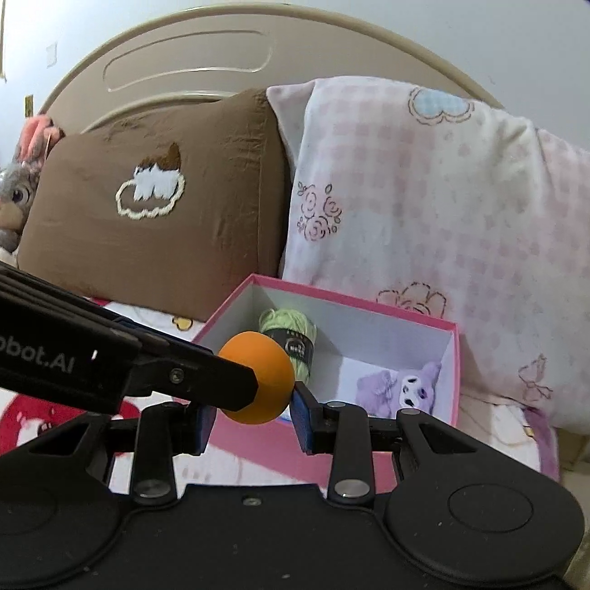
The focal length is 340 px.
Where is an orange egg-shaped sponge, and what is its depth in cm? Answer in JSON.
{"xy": [252, 349], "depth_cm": 14.1}
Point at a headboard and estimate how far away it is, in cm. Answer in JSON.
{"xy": [212, 52], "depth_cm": 44.7}
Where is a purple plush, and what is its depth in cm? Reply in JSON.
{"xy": [383, 392], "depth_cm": 38.6}
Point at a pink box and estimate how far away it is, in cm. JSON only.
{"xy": [363, 336], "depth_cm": 44.2}
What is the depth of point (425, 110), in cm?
29.3
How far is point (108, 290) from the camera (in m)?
0.598
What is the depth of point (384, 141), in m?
0.329
